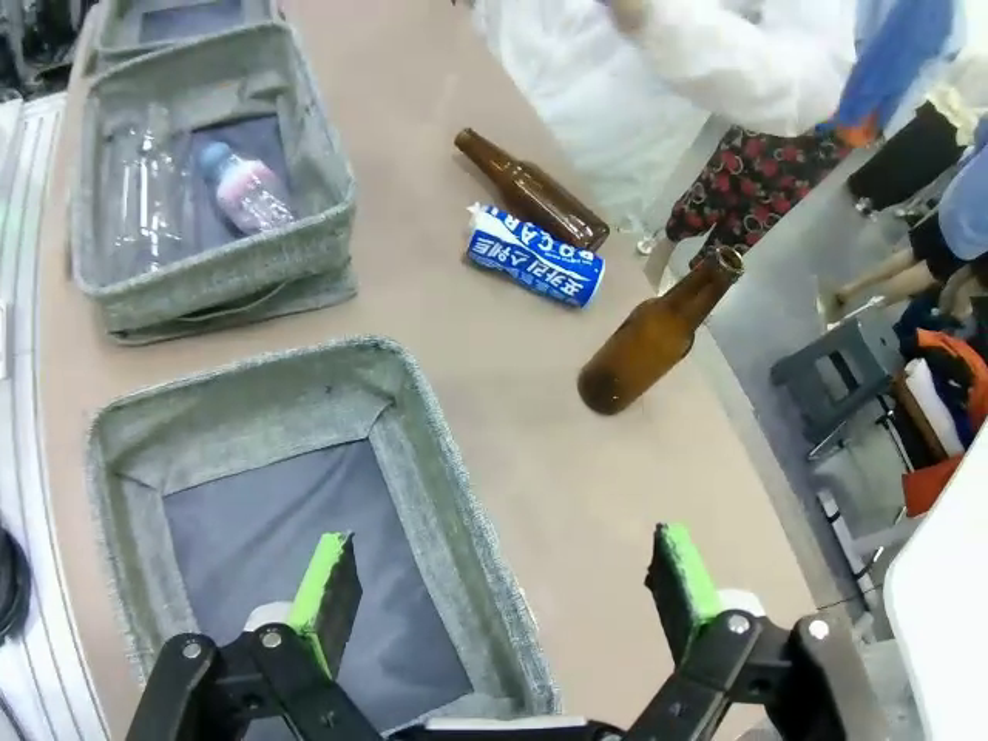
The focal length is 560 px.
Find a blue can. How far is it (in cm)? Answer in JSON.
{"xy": [510, 246], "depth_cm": 48.9}
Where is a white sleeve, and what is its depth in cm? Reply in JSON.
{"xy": [791, 57], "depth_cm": 41.7}
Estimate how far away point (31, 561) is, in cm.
38.5
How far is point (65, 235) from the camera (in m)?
0.402
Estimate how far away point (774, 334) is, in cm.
197.7
